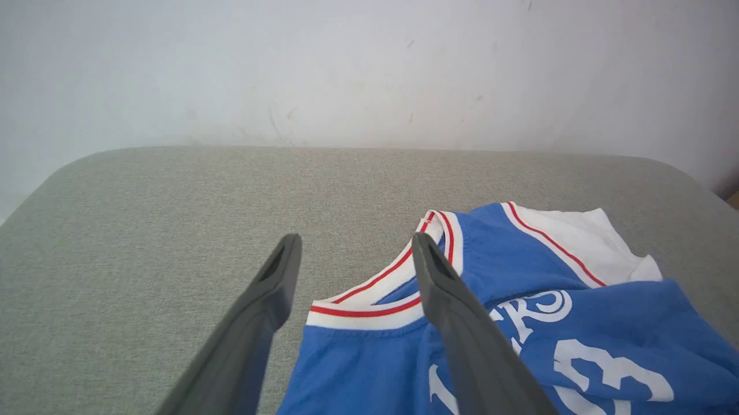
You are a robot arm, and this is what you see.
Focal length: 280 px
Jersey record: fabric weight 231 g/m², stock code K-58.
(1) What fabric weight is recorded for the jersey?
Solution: The recorded fabric weight is 231 g/m².
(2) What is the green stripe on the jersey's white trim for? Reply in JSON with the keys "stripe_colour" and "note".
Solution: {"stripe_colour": "red", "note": "The stripe on the white trim is red, not green, and it looks decorative."}
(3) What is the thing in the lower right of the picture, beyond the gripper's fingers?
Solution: It is a piece of sports clothing that looks like a jersey.
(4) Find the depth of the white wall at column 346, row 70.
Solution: 47.9 cm
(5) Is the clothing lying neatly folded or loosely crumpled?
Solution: It is lying loosely crumpled.
